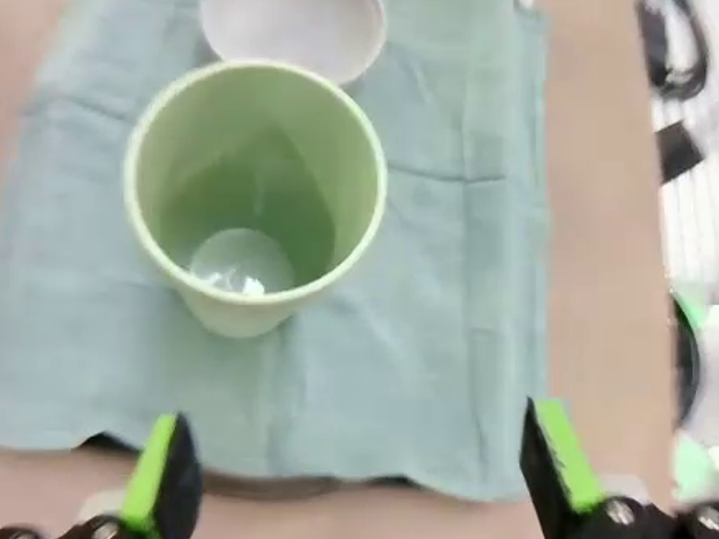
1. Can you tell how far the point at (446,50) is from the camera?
About 41.9 centimetres
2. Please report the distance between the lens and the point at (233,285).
About 34.2 centimetres
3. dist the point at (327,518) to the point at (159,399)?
About 11.8 centimetres
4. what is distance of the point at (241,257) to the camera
About 34.8 centimetres
